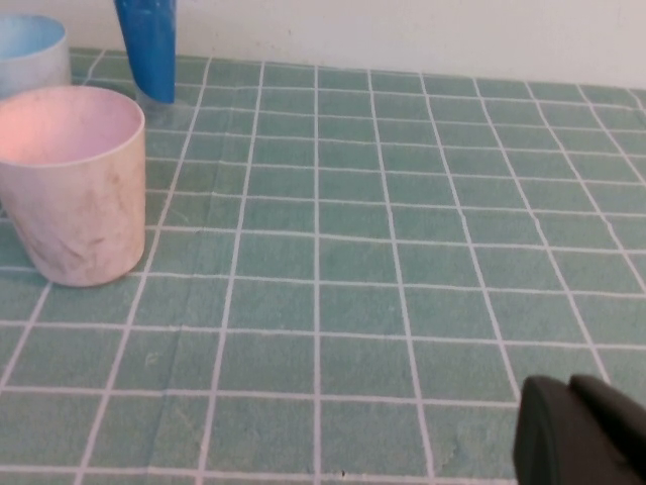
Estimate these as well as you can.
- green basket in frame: N
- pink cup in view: Y
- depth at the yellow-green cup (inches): no yellow-green cup in view
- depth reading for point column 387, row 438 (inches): 10.4
